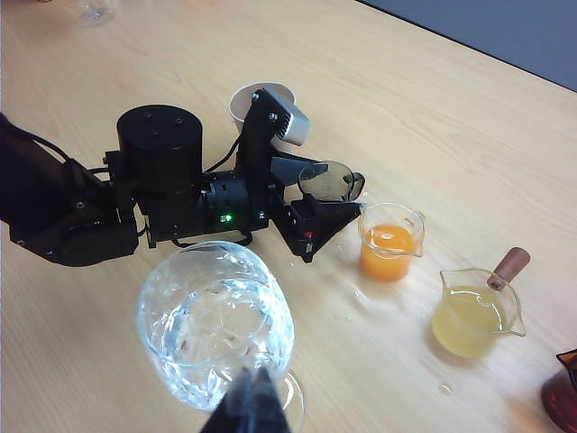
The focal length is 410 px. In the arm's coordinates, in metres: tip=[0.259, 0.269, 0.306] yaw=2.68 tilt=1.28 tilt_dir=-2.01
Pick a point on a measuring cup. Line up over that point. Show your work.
Measuring cup: pixel (391, 229)
Spot straight below the gripper: below the picture
Offset right in the picture ≈ 0.089 m
Offset up in the picture ≈ 0.222 m
Picture right, in the arm's axes = (cos(yaw), sin(yaw)) = (cos(2.68), sin(2.68)) = (-0.895, 0.445)
Picture up, in the arm's axes = (-sin(yaw), cos(yaw)) = (-0.445, -0.895)
Move = offset right × picture right + offset up × picture up = 0.089 × (-0.895, 0.445) + 0.222 × (-0.445, -0.895) = (-0.178, -0.159) m
Target = tip + move = (0.259, 0.269) + (-0.178, -0.159) = (0.081, 0.110) m
Length of the move = √((-0.178)² + (-0.159)²) = 0.239 m
Lined up already (within 0.02 m)? 0.239 ≥ 0.02, so no
